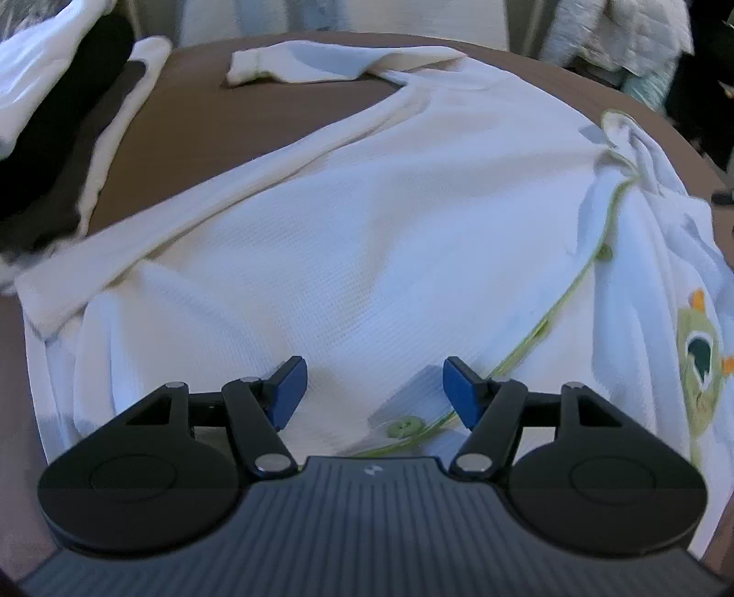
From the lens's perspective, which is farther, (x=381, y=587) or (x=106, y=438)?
(x=106, y=438)

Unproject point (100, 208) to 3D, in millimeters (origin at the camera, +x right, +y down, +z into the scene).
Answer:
(-247, -85, 232)

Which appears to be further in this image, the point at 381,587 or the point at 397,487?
the point at 397,487

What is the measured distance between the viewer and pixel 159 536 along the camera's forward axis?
0.038 meters

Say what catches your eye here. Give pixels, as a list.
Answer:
- white garment (367,239)
- worktop (275,105)
- green button (403,426)

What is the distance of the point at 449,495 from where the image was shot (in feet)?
0.178

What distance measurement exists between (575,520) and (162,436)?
0.087 m

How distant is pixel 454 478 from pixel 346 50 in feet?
1.304

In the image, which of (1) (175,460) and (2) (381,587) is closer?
(2) (381,587)

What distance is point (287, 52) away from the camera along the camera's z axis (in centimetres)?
32.0

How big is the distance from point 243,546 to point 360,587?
0.77 inches

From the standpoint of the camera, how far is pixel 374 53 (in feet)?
0.963

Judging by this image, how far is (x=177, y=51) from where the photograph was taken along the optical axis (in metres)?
0.402

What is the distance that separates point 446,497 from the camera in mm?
54

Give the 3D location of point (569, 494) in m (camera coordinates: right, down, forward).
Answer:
(0.037, 0.036, 0.048)

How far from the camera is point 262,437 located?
7.3cm

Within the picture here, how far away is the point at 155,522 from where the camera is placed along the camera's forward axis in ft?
0.133
